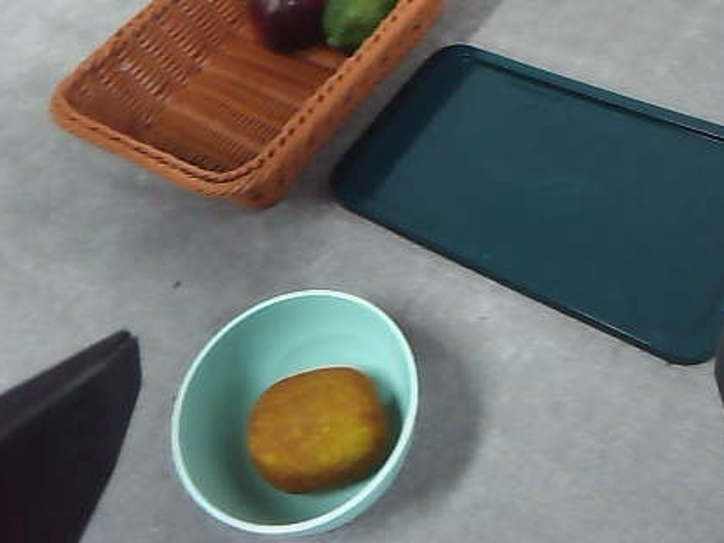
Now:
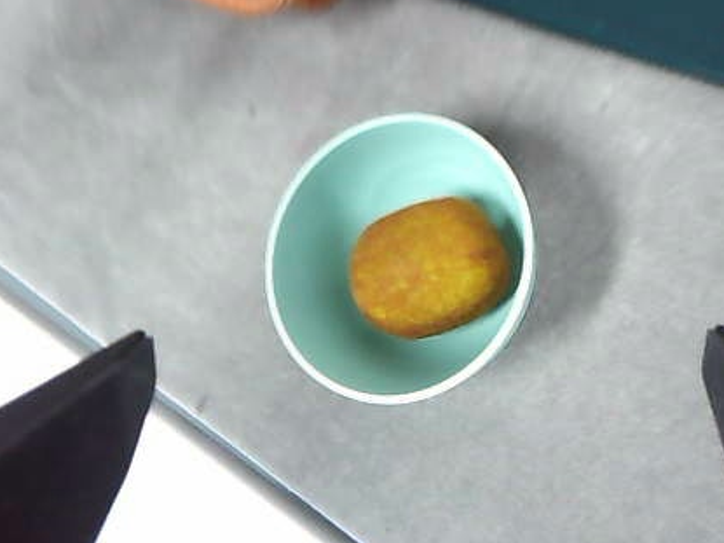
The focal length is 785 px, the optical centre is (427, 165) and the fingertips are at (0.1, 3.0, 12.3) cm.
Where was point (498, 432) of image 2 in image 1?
out of view
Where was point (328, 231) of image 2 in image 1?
[234, 387]
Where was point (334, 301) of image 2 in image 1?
[225, 454]
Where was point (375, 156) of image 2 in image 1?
[291, 325]
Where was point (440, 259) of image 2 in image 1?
[334, 414]
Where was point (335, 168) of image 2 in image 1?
[253, 331]
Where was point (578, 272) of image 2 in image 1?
[443, 453]
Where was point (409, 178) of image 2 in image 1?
[314, 351]
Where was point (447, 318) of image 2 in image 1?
[329, 470]
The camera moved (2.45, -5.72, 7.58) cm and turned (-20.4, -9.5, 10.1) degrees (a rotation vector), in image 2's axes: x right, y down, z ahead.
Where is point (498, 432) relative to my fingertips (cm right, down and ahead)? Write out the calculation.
Same point in image 1: out of view, so can't triangulate
Estimated depth ≈ 34.0 cm
Right of the camera = (x - centre x) * depth / focal length = (498 - 427) * 34.0 / 785 = 3.1 cm
Down from the camera = (y - centre y) * depth / focal length = (432 - 165) * 34.0 / 785 = 11.6 cm
From the fingertips = (right, down, depth) - fingertips = (3.1, 11.6, 34.0) - (0.1, 3.0, 12.3) = (3.0, 8.6, 21.7) cm
Between the fingers? no
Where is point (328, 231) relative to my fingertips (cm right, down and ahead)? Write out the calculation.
Same point in image 1: (234, 387)
Lens distortion: small
With the camera's turn undone = (234, 387) rotated by (20.4, 9.5, -10.1) degrees = (388, 118)
Shift in y = 118 - 231 = -113 px
Pixels from centre = 118 - 165 = -47 px
Depth = (focal length * move down - pixels from centre * move ahead) / shift = (785 * (-5.72) - (-47) * 7.58) / (-113) = (-4490.2 - (-356.26)) / (-113) = -4133.94 / (-113) = 36.6 cm
Right of the camera = (x - centre x) * depth / focal length = (328 - 427) * 36.6 / 785 = -4.6 cm
Down from the camera = (y - centre y) * depth / focal length = (231 - 165) * 36.6 / 785 = 3.1 cm
From the fingertips = (right, down, depth) - fingertips = (-4.6, 3.1, 36.6) - (0.1, 3.0, 12.3) = (-4.7, 0.1, 24.3) cm
Between the fingers? no
